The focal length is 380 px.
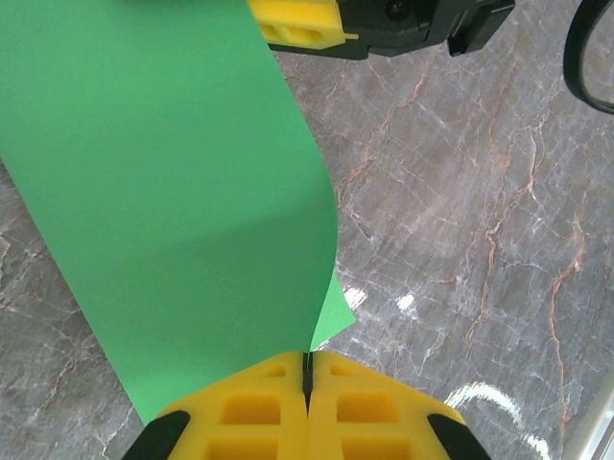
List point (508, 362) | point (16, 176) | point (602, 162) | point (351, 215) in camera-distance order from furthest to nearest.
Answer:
point (602, 162) > point (508, 362) > point (351, 215) > point (16, 176)

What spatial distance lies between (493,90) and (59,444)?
0.269 m

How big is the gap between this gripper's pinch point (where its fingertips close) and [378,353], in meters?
0.097

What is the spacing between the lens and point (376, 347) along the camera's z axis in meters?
0.181

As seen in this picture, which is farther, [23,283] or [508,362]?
[508,362]

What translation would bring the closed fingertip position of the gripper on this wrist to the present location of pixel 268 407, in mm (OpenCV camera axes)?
(-8, -1, -23)

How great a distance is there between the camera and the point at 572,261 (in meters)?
0.246

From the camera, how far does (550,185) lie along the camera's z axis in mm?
241

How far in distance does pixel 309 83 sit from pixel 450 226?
10.6 centimetres

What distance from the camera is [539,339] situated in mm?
229

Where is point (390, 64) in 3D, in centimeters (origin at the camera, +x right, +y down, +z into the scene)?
(4.6, -8.6, 19.3)

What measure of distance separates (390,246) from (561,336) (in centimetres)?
14.4

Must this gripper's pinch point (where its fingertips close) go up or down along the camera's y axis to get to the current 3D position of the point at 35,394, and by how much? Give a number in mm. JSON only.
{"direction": "down", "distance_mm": 20}

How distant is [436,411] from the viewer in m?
0.063

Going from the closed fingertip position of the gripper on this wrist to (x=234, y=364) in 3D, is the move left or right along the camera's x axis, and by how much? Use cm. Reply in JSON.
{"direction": "left", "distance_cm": 2.6}

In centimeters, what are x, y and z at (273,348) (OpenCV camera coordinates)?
(-1.1, 4.3, 13.9)

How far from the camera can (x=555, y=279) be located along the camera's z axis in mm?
238

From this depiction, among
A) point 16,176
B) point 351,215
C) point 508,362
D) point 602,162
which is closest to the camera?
point 16,176

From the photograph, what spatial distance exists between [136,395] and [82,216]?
67 mm

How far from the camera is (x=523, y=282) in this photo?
0.225 metres

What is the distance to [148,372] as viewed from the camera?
136 millimetres

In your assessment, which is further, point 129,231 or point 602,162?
point 602,162

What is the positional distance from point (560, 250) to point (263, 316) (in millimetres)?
209

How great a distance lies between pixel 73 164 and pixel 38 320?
0.179ft

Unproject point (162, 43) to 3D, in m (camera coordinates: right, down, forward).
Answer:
(-0.039, -0.052, 0.105)

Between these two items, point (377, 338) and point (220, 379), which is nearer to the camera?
point (220, 379)

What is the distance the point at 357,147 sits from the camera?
0.597 ft
